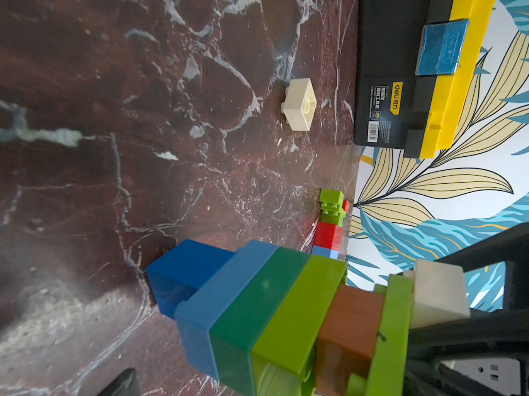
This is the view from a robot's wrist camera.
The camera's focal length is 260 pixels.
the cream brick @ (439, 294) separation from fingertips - 0.084m
